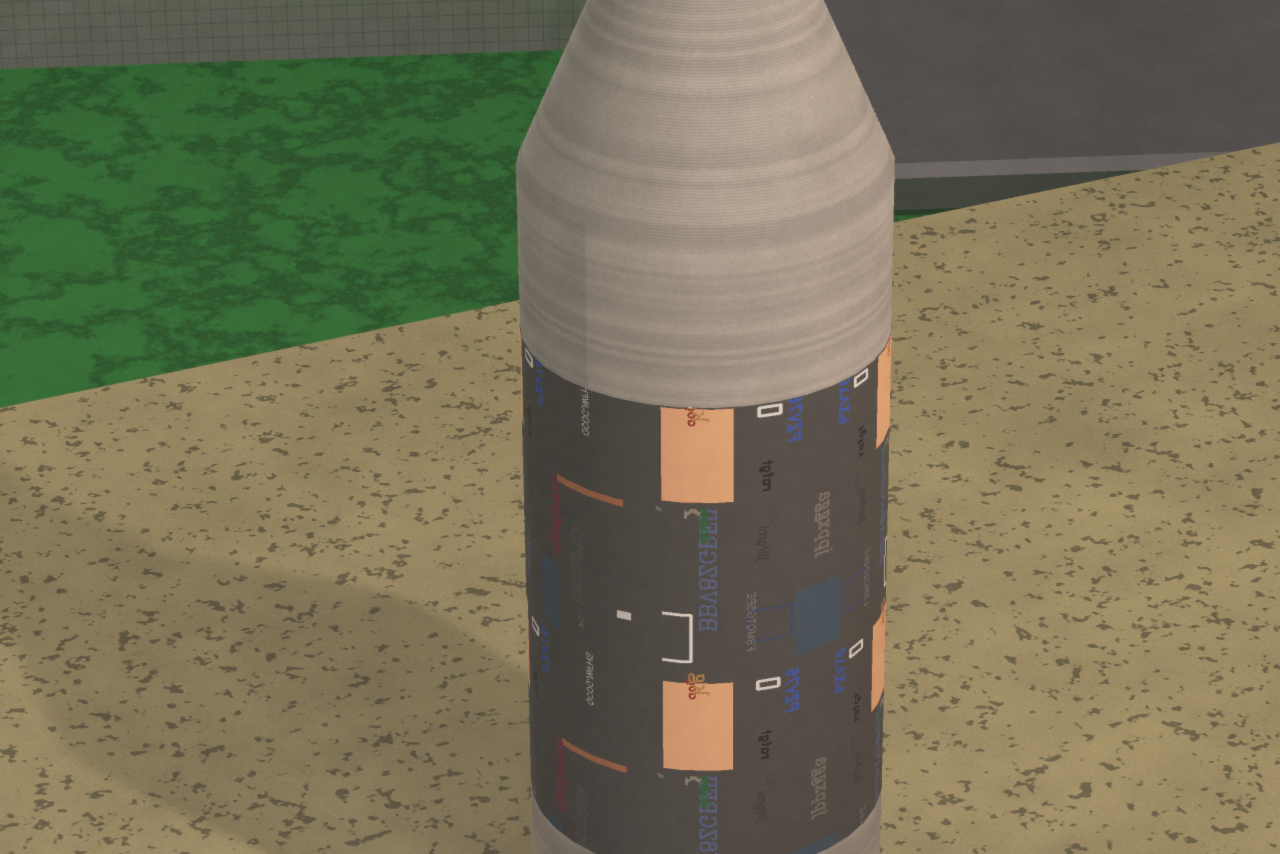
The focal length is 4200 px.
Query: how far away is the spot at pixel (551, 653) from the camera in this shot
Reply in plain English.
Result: The depth of the spot at pixel (551, 653) is 87.3 centimetres.
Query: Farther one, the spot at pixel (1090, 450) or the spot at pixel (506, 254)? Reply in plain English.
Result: Seen from the camera, of the spot at pixel (1090, 450) and the spot at pixel (506, 254) the further one is the spot at pixel (506, 254).
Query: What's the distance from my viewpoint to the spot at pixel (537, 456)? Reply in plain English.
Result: From where the picture was taken, the spot at pixel (537, 456) is about 85.6 centimetres away.
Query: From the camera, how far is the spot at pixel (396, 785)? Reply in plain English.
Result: The depth of the spot at pixel (396, 785) is 98.3 centimetres.
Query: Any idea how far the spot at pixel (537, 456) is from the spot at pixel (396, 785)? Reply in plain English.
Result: Going straight from the spot at pixel (537, 456) to the spot at pixel (396, 785) covers 15.3 centimetres.
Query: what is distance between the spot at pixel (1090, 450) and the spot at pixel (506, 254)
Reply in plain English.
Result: Straight-line distance, the spot at pixel (1090, 450) to the spot at pixel (506, 254): 205.5 centimetres.
